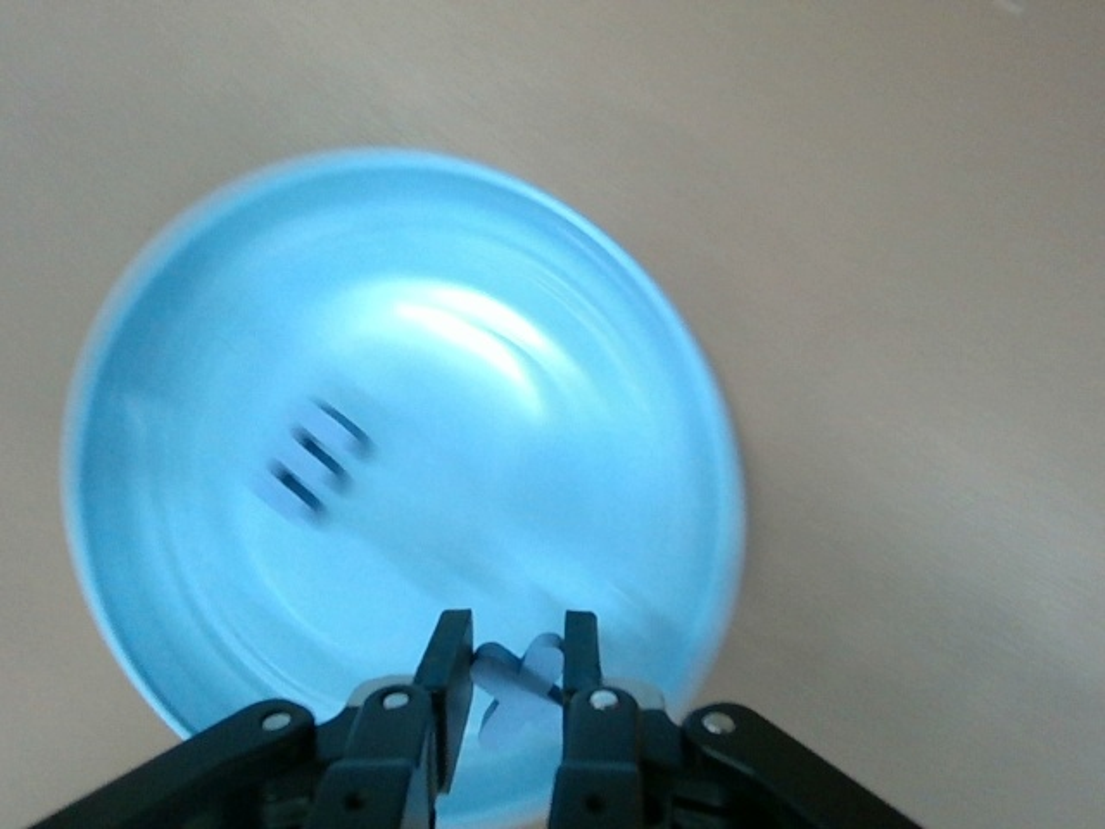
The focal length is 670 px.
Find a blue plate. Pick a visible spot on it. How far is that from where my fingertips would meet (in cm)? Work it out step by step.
Where the fingertips would meet: at (515, 675), depth ≈ 16.4 cm
Blue plate: at (382, 396), depth ≈ 20.5 cm
Ahead = object depth - fingertip depth = 20.5 - 16.4 = 4.1 cm
Right of the fingertips ≈ -4.4 cm
Down from the fingertips ≈ -7.0 cm
Distance = sqrt(ahead^2 + right^2 + down^2) = sqrt(4.1^2 + (-4.4)^2 + (-7.0)^2) = 9.2 cm
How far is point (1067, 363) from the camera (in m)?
0.192
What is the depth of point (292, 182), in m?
0.185
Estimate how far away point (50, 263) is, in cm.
22.1
